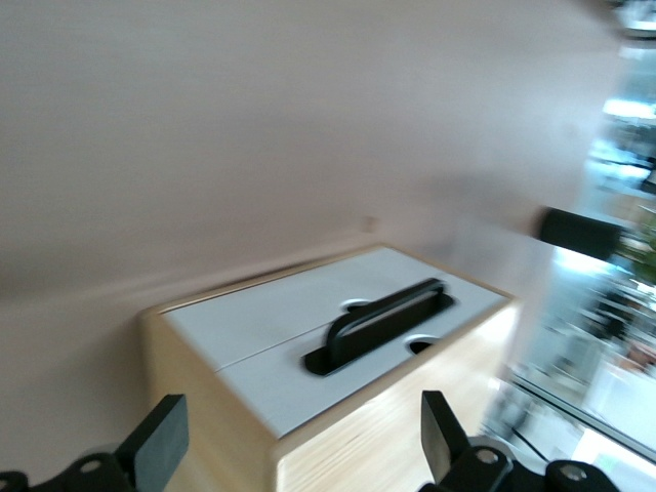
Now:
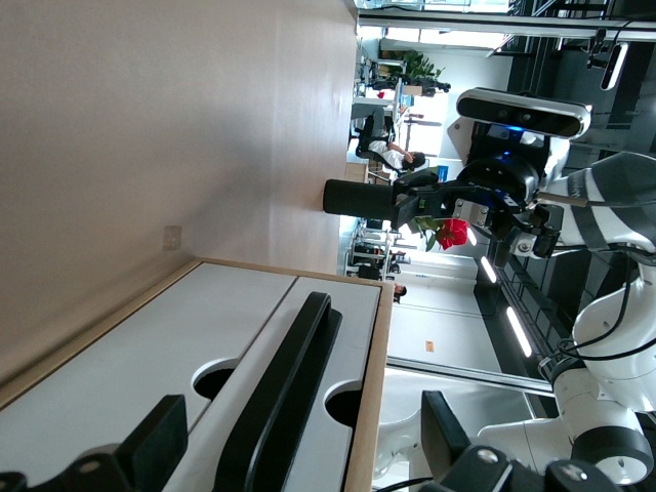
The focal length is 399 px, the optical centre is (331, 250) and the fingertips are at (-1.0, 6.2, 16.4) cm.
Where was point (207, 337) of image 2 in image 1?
[362, 287]
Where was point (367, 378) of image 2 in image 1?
[442, 339]
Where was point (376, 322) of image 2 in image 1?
[479, 315]
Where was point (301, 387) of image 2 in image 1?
[395, 326]
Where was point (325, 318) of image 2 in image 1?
[437, 298]
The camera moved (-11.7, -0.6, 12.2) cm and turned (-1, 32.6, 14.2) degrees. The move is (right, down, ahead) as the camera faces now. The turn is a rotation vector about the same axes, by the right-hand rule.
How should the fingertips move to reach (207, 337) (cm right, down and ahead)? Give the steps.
In image 1: (362, 287)
Lens distortion: small
With the camera's turn undone = (362, 287) rotated by (1, -32.6, -14.2) degrees = (129, 305)
Shift in x = 129 − 207 = -78 px
Pixels from centre = 129 − 331 = -202 px
Depth = (focal length × move right − pixels from centre × move ahead) ÷ shift = (399 × (-11.7) − (-202) × 12.2) ÷ (-78) = (-4668.3 − (-2464.4)) ÷ (-78) = -2203.9 ÷ (-78) = 28.3 cm
Right of the camera = (x − centre x) × depth ÷ focal length = (207 − 331) × 28.3 ÷ 399 = -8.8 cm
Down from the camera = (y − centre y) × depth ÷ focal length = (337 − 250) × 28.3 ÷ 399 = 6.2 cm
Offset = (right, down, depth) − fingertips = (-8.8, 6.2, 28.3) − (-1.0, 6.2, 16.4) = (-7.8, 0.0, 11.9) cm
Would the fingertips close on that exact spot? no
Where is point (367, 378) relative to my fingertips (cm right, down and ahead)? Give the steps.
In image 1: (442, 339)
Lens distortion: small
With the camera's turn undone = (442, 339) rotated by (1, -32.6, -14.2) degrees = (229, 330)
Shift in x = 229 − 367 = -138 px
Pixels from centre = 229 − 331 = -102 px
Depth = (focal length × move right − pixels from centre × move ahead) ÷ shift = (399 × (-11.7) − (-102) × 12.2) ÷ (-138) = (-4668.3 − (-1244.4)) ÷ (-138) = -3423.9 ÷ (-138) = 24.8 cm
Right of the camera = (x − centre x) × depth ÷ focal length = (367 − 331) × 24.8 ÷ 399 = 2.2 cm
Down from the camera = (y − centre y) × depth ÷ focal length = (378 − 250) × 24.8 ÷ 399 = 8.0 cm
Offset = (right, down, depth) − fingertips = (2.2, 8.0, 24.8) − (-1.0, 6.2, 16.4) = (3.2, 1.8, 8.4) cm
Would the fingertips close on that exact spot? no
